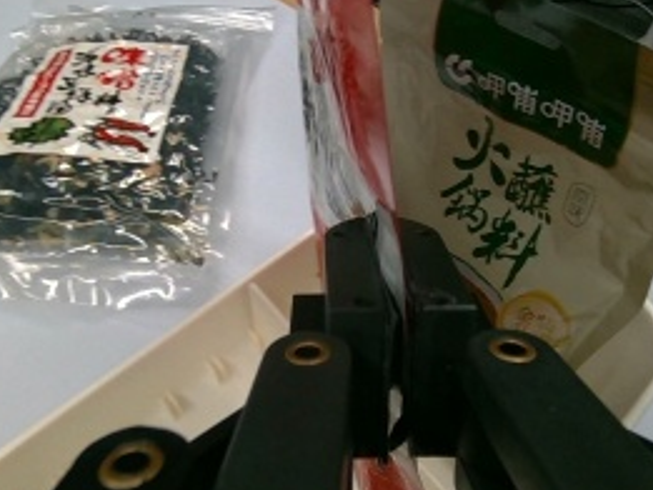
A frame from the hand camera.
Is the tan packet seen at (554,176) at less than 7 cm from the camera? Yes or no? No
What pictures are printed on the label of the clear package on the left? The label shows red chili peppers and something green and leafy.
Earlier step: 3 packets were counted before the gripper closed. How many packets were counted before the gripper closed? There were 3 packets counted before the gripper closed.
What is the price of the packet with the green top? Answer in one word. Unknown
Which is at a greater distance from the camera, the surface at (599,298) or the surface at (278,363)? The surface at (599,298) is further away.
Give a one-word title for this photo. Gripping
